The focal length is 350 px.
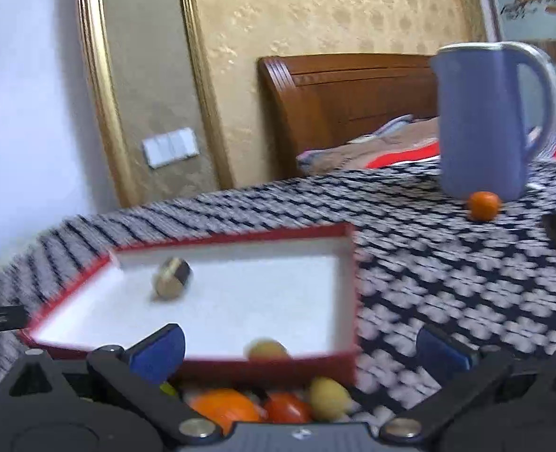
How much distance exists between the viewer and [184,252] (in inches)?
16.53

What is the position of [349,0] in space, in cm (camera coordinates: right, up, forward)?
(34.4, 115.8, 150.2)

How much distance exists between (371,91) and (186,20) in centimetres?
91.0

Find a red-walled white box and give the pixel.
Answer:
(349, 282)

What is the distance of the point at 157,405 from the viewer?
0.06 meters

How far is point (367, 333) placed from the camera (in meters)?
0.26

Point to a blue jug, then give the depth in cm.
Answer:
(485,122), 41.6 cm

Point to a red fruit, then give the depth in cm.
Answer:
(287, 407), 18.3 cm

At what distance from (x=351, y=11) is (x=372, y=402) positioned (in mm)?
1820

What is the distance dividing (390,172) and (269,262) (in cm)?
37.3

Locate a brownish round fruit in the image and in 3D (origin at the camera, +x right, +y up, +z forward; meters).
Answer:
(173, 277), at (-0.109, -0.052, 0.352)

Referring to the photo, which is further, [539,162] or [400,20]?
[400,20]

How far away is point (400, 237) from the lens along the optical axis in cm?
39.5

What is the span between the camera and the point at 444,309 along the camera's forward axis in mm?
258

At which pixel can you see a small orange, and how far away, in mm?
[484,205], 381 mm

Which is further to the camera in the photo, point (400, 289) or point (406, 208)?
point (406, 208)

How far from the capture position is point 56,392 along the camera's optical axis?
2.31 inches

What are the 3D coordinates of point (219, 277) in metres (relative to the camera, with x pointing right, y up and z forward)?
(-0.064, -0.056, 0.380)

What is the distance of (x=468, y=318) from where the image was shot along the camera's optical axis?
0.24 metres

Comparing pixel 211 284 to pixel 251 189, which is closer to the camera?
pixel 211 284

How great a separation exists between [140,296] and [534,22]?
12.440 ft

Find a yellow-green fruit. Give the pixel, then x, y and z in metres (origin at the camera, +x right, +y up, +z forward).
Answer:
(329, 397), at (0.029, -0.099, 0.184)

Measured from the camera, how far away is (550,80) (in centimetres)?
33.7
